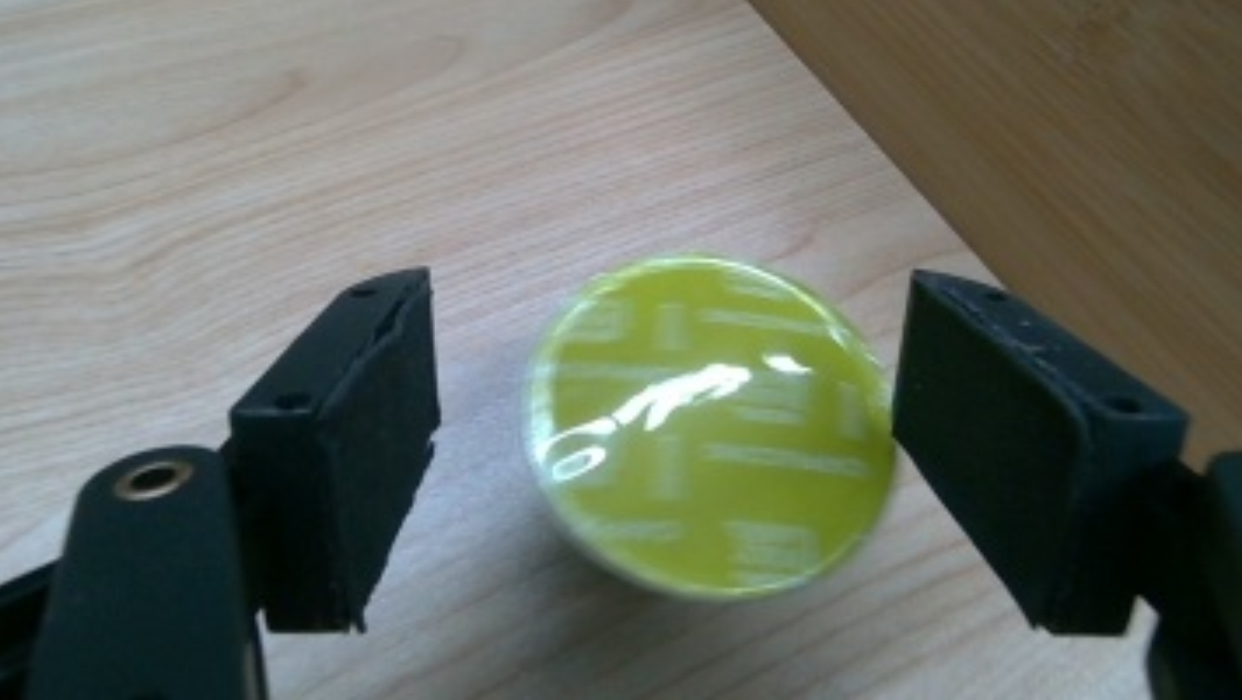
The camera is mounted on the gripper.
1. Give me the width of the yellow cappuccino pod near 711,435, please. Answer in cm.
about 4.6 cm
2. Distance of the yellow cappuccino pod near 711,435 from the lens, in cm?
about 10.3 cm
